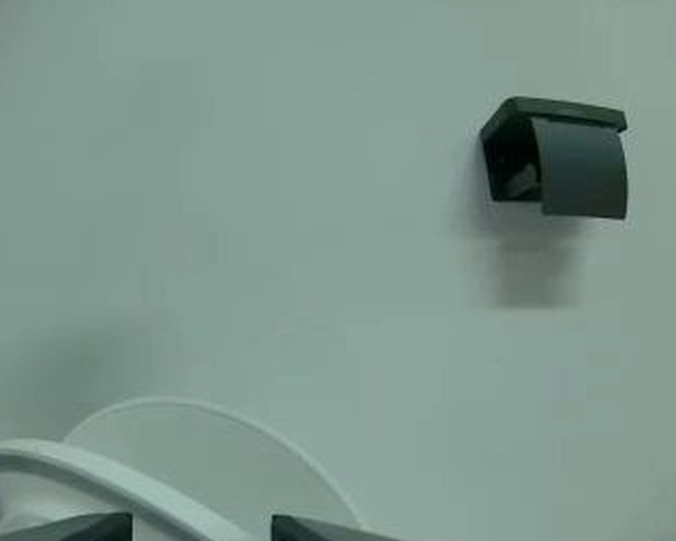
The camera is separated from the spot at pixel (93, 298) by 48 centimetres.
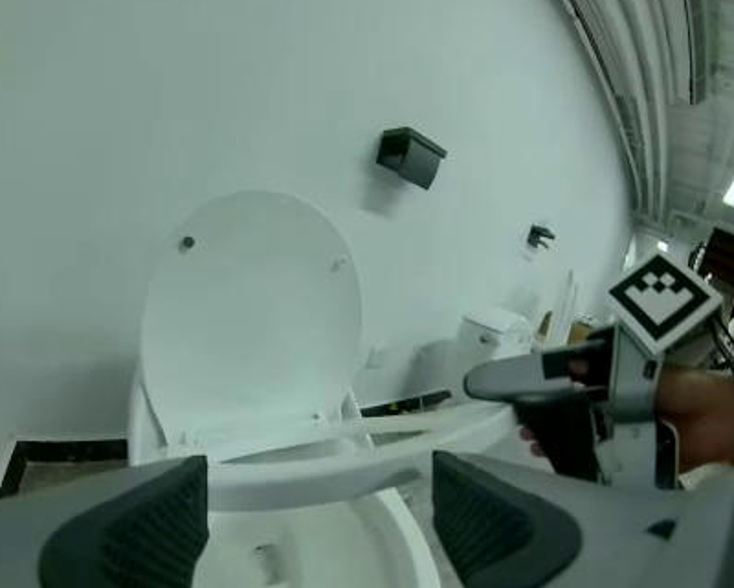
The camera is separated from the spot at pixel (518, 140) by 118 centimetres.
